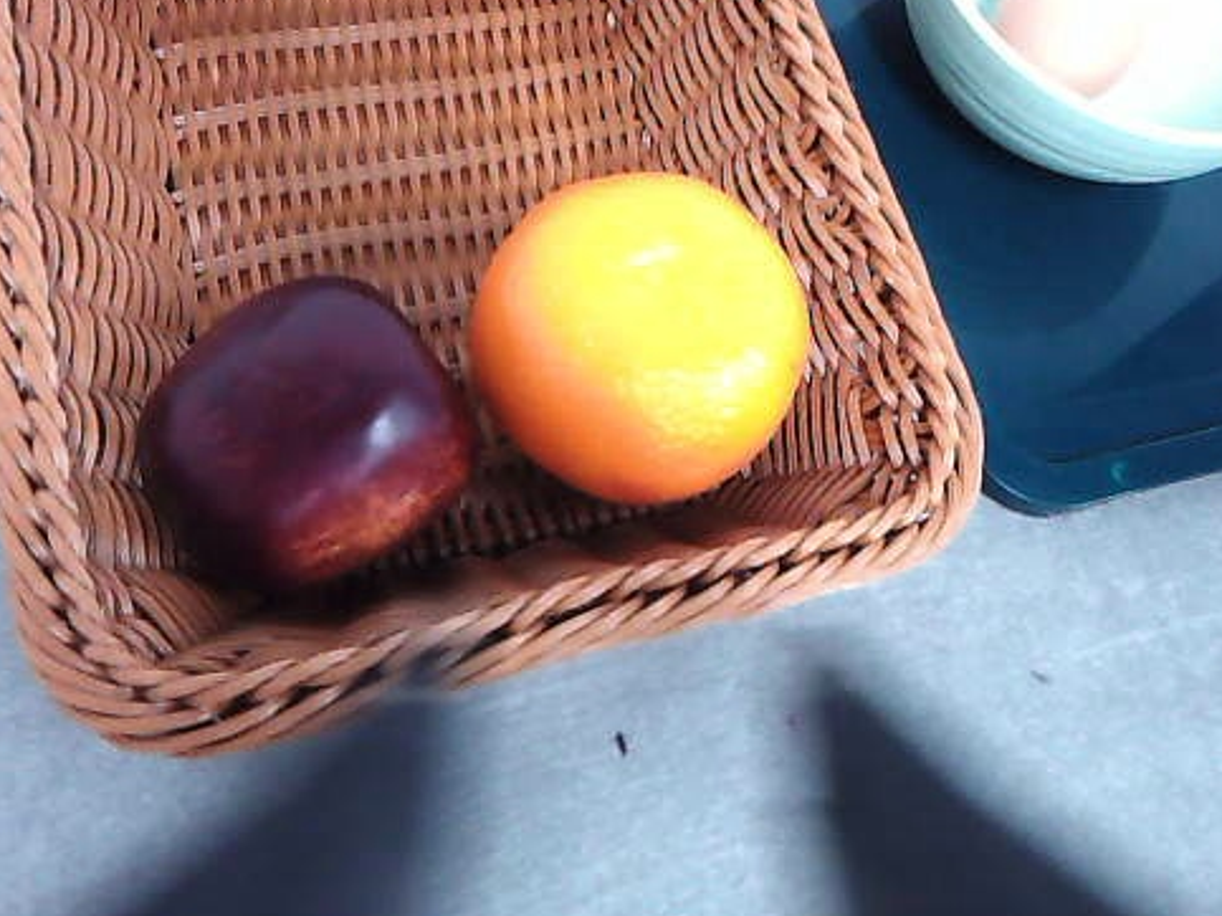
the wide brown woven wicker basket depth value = 238 mm
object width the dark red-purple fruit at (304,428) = 60 mm
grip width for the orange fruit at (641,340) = 74 mm
